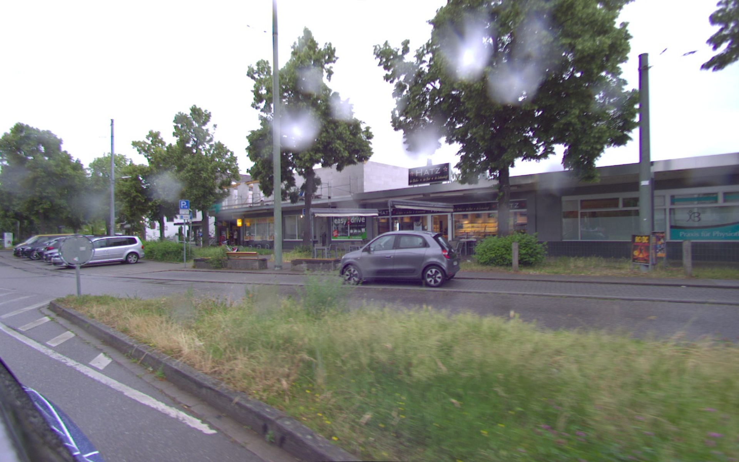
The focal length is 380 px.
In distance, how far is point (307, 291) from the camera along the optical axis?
10704mm

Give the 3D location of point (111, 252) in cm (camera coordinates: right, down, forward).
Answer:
(-1427, 128, 2172)

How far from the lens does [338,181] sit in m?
28.4

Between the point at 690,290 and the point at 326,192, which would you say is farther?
the point at 326,192

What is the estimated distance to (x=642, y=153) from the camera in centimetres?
1170

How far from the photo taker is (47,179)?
1669 inches

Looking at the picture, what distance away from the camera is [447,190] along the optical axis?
21.0 m

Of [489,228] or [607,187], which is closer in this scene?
[607,187]

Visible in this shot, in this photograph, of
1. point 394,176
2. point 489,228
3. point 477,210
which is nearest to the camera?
point 477,210

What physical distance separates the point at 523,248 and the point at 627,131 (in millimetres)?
5203

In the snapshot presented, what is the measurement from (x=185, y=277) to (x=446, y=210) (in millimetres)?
11833

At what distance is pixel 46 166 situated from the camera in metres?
39.0

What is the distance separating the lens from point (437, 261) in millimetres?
10261

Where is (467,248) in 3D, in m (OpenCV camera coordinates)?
(5.85, 1.02, 21.60)

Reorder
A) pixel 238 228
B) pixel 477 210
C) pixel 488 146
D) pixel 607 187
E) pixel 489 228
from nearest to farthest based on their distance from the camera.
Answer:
1. pixel 488 146
2. pixel 607 187
3. pixel 477 210
4. pixel 489 228
5. pixel 238 228

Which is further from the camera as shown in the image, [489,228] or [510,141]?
[489,228]

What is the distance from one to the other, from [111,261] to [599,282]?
2358cm

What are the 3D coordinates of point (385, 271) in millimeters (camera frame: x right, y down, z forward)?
(619, 1149, 10889)

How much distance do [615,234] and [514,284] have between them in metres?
9.91

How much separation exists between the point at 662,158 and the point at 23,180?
5444 cm

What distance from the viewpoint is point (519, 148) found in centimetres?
1313

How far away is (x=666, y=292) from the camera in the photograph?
8539mm

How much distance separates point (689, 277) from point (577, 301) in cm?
474
